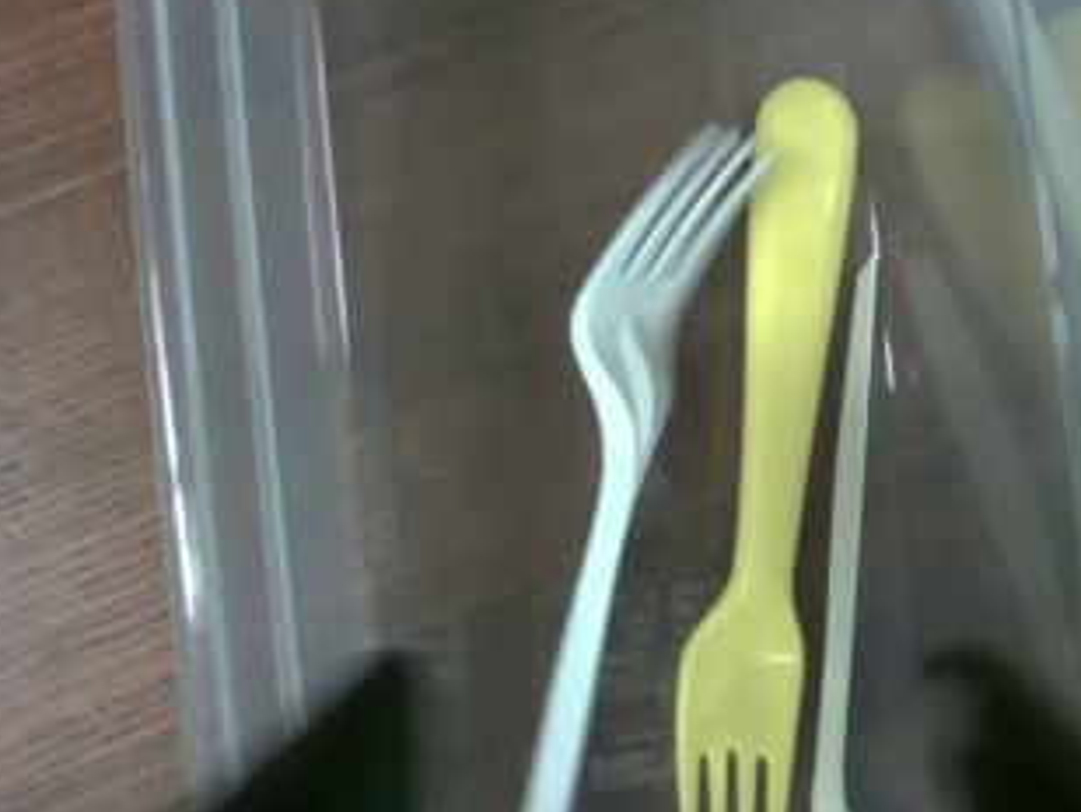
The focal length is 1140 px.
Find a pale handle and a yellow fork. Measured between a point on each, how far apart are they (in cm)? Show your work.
Pale handle: at (806, 127), depth ~ 24.1 cm
Yellow fork: at (743, 652), depth ~ 23.4 cm
Gap in the image plane ~ 11.0 cm
Depth gap = 24.1 - 23.4 = 0.7 cm
Straight-line distance = sqrt(gap in the image plane**2 + depth gap**2) = sqrt(11.0**2 + 0.7**2) = 11.0 cm
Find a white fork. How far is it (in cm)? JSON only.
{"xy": [634, 299], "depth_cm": 23.8}
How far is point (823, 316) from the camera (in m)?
0.241
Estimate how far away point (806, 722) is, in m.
0.238
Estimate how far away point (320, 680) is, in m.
0.223
